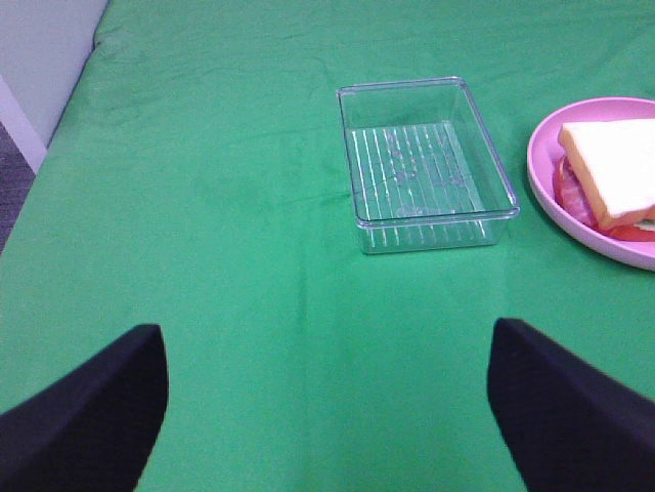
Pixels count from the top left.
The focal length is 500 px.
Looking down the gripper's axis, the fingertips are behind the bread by 0.33 metres.
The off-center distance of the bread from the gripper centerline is 0.25 metres right.
